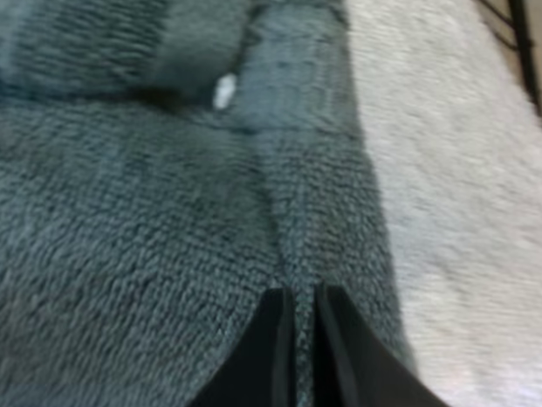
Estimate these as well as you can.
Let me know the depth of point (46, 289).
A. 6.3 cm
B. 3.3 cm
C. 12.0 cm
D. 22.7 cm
C
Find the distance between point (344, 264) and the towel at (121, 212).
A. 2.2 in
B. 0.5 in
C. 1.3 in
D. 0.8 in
A
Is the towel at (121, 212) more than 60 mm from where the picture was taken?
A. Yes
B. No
A
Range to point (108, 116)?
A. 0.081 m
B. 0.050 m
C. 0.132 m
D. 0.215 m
C
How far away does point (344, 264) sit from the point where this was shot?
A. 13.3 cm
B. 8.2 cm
A
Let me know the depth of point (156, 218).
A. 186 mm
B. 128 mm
B
